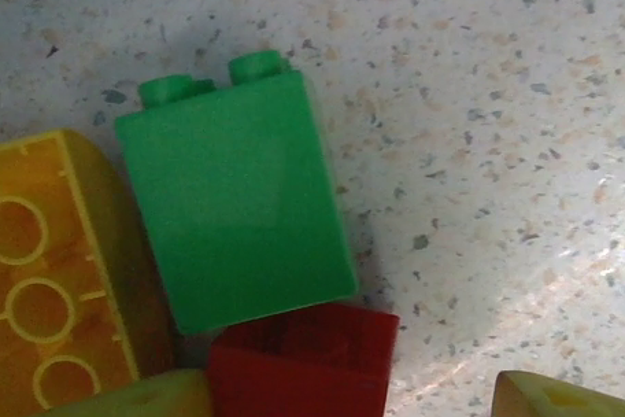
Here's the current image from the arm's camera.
Reading the scene right to left like a line of text, which comes first, the green brick at (240, 205) or the yellow brick at (21, 273)?
Options: the green brick | the yellow brick
the green brick
Measuring in pixels up from the bottom edge of the photo, is the green brick at (240, 205) at a greater height than the yellow brick at (21, 273)?
Options: yes | no
yes
Placing cropped thumbnails of the yellow brick at (21, 273) and the green brick at (240, 205) side by side in their original left-to-right order, which would be at the left end, the yellow brick at (21, 273) or the green brick at (240, 205)?
Options: the yellow brick | the green brick
the yellow brick
Turn the image a quarter turn anticlockwise: which of the green brick at (240, 205) or the yellow brick at (21, 273) is then nearer the right-hand edge?
Options: the yellow brick | the green brick
the yellow brick
